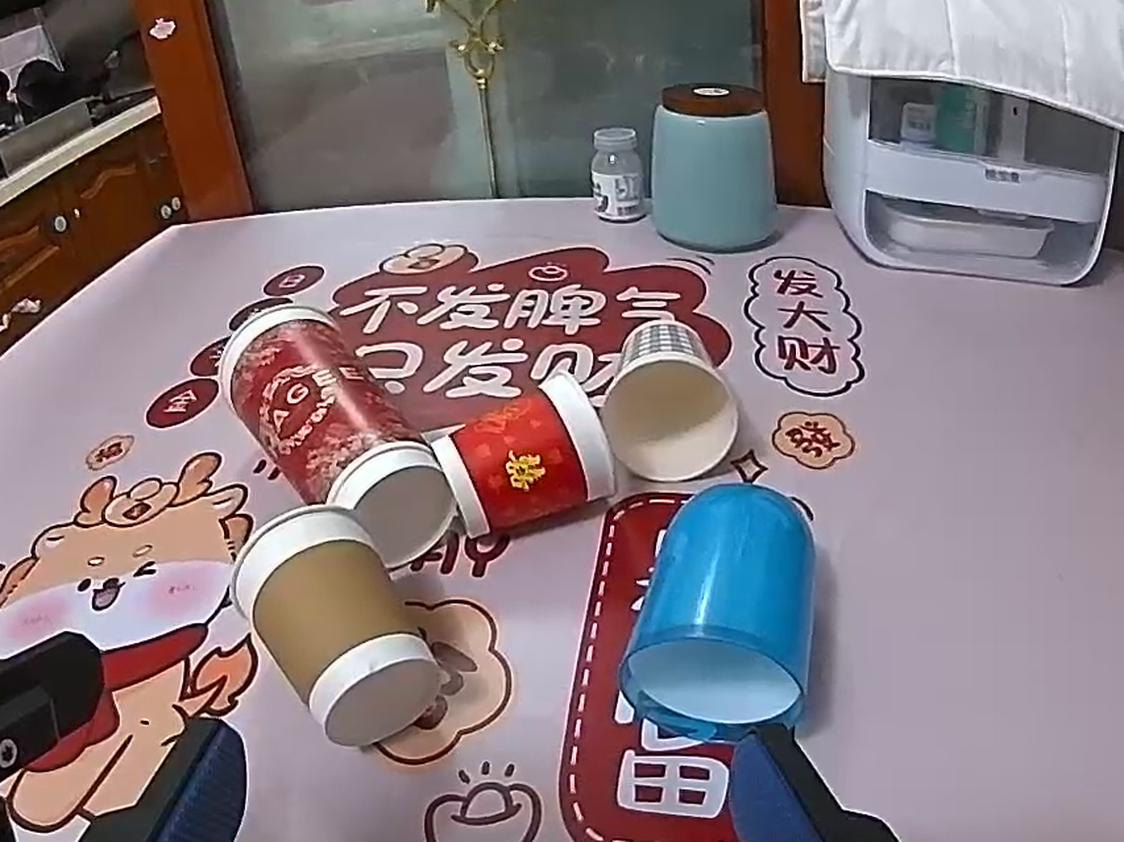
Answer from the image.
If this photo were mirrored horizontally, would the tall red cup seen at (x=330, y=421) appear to the right or left of the small red cup seen at (x=526, y=465)?
1) left
2) right
2
From the camera's view, is it untrue that the small red cup seen at (x=526, y=465) is not to the left of the blue plastic cup seen at (x=726, y=605)?
1) no
2) yes
2
Would the right arm have the shorter reach to the tall red cup seen at (x=330, y=421), if arms stood at the photo's left and right edges?
1) no
2) yes
1
To spot the brown paper cup seen at (x=334, y=619) near the end of an edge-to-edge sweep of the photo, should the sweep begin at the right or left edge?
1) right
2) left
1
